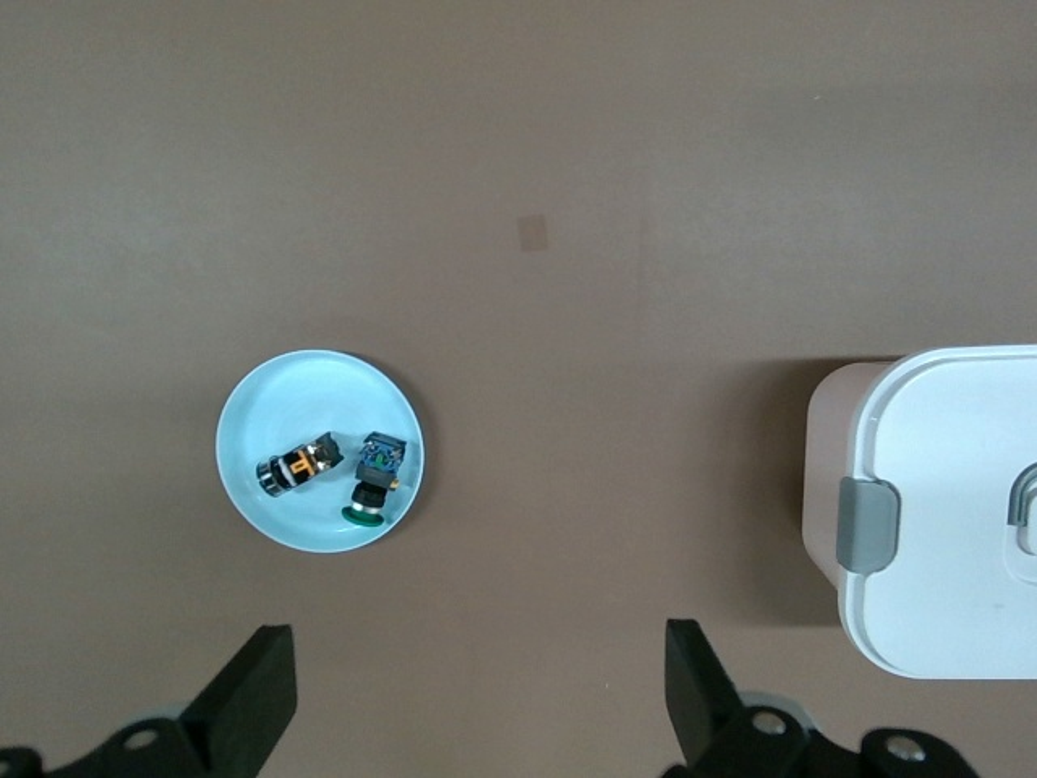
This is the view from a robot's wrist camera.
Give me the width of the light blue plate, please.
185mm or so.
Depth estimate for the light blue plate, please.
Somewhere near 562mm.
